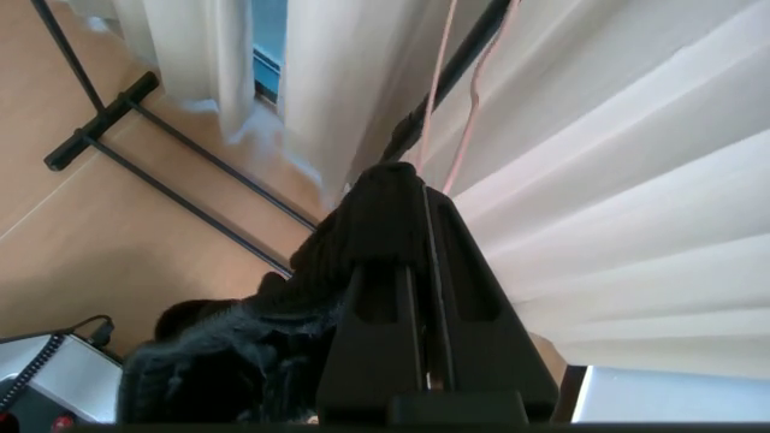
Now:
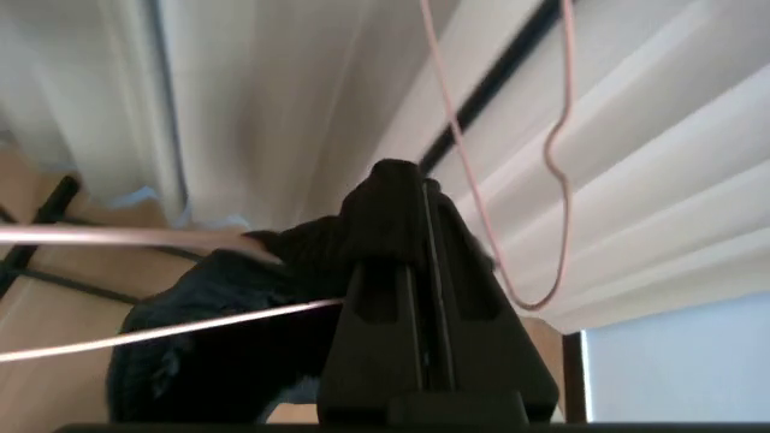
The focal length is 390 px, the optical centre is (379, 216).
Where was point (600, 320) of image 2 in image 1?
[609, 361]
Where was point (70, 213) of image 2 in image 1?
[144, 104]
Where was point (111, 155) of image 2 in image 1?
[187, 59]
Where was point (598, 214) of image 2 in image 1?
[626, 238]
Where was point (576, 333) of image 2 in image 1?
[583, 367]
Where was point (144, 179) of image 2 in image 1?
[211, 90]
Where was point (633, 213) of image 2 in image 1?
[665, 247]
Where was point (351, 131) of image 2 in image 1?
[395, 84]
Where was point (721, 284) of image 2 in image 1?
[754, 361]
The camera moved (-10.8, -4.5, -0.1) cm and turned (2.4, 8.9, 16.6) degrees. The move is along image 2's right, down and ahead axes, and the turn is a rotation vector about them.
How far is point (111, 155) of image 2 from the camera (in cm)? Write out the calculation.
In image 1: (187, 59)
Lens distortion: small
Without the rotation = (187, 59) rotated by (-2.4, -8.9, -16.6) degrees = (69, 138)
Shift in x = 69 - 111 = -42 px
Pixels from centre = 69 - 379 = -310 px
Depth = (focal length * move right - pixels from centre * move ahead) / shift = (390 * (-10.8) - (-310) * (-0.1)) / (-42) = (-4212 - 31) / (-42) = -4243 / (-42) = 101.0 cm
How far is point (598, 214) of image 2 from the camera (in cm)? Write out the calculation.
In image 1: (626, 238)
Lens distortion: small
Without the rotation = (626, 238) rotated by (-2.4, -8.9, -16.6) degrees = (547, 194)
Shift in x = 547 - 598 = -51 px
Pixels from centre = 547 - 379 = 168 px
Depth = (focal length * move right - pixels from centre * move ahead) / shift = (390 * (-10.8) - 168 * (-0.1)) / (-51) = (-4212 - (-16.8)) / (-51) = -4195.2 / (-51) = 82.3 cm
